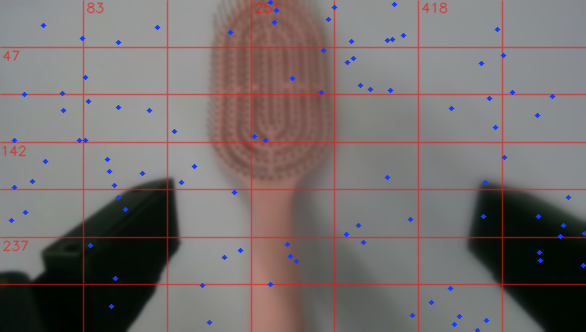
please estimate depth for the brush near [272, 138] ~6.7 in.
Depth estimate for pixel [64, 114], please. ~7.6 in.
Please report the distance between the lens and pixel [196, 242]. ~6.8 in.
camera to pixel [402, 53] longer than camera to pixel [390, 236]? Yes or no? Yes.
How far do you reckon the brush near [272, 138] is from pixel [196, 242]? ~2.9 in.
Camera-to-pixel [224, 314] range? ~6.4 in.
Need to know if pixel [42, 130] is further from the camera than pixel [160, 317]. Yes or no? Yes.
